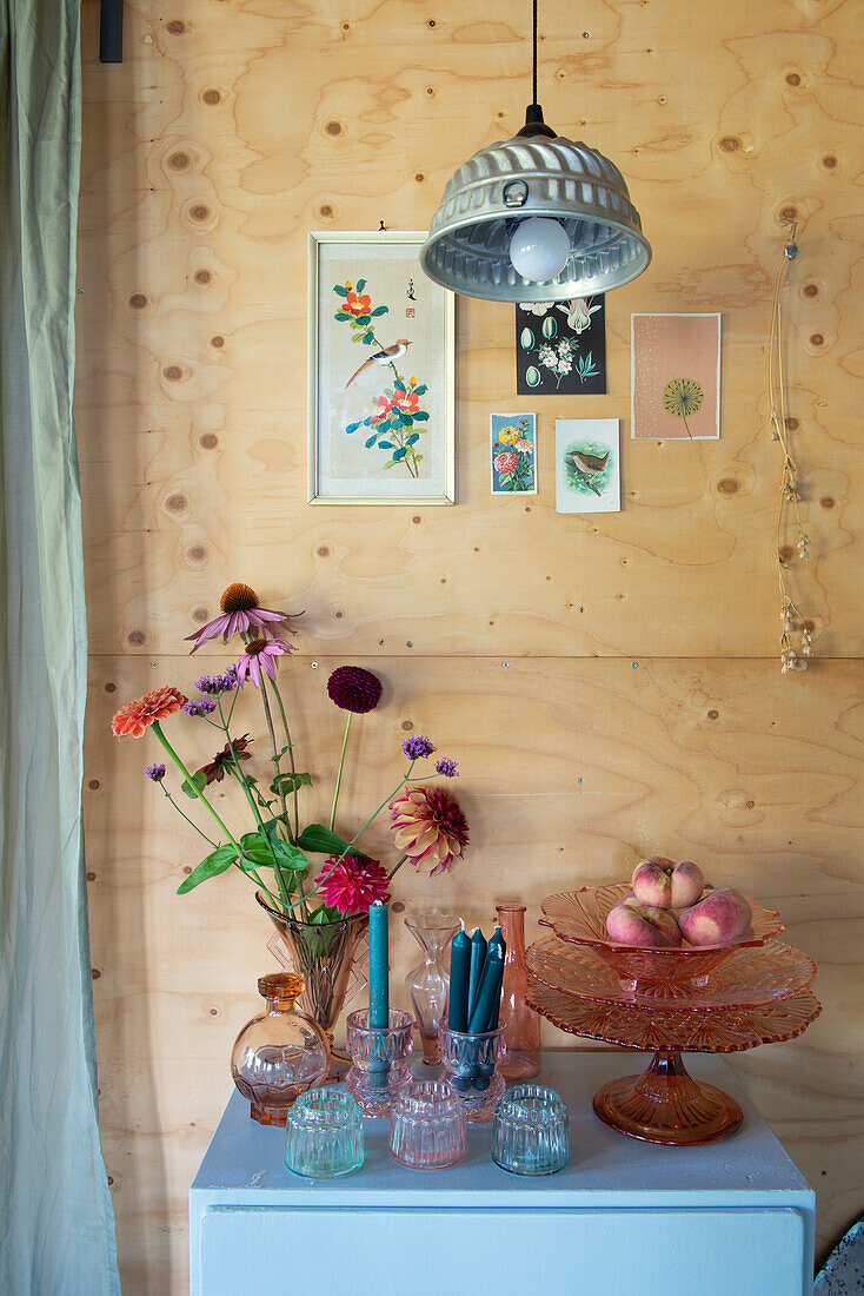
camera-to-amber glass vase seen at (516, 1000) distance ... 4.9 feet.
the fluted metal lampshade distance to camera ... 3.7 feet.
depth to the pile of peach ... 4.5 feet.
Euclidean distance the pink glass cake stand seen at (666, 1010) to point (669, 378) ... 2.4 feet.
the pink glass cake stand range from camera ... 4.3 feet.
